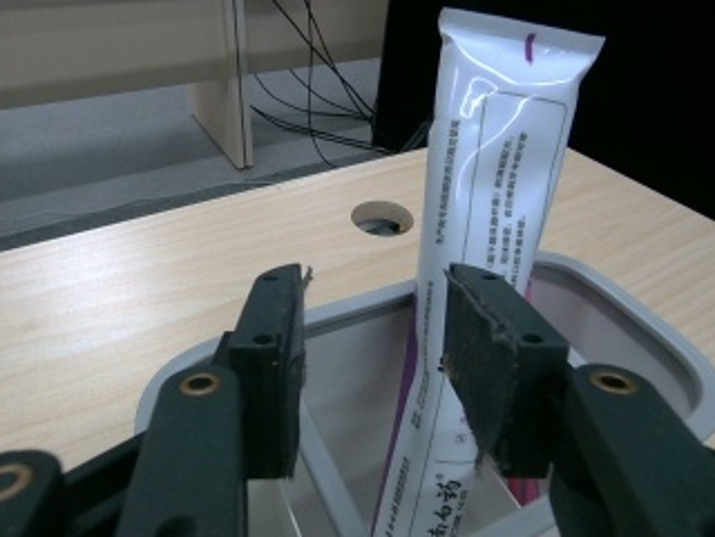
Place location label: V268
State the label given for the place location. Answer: The place location label is V268.
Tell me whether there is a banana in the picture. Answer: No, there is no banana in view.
Determine the distance from the spot at pixel (275, 101) to the container near (646, 325). Answer: roughly 81.2 in
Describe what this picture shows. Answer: A dark two-jawed gripper reaches toward a white and purple tube with Chinese writing that stands upright in a grey, divided container on a wooden table.
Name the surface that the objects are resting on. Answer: They are on a light wood-grain tabletop.
how far away is the container near (646, 325) from the camera in this shot Answer: roughly 6.0 in
What's the range from the camera to the spot at pixel (432, 359)? Answer: roughly 4.8 in
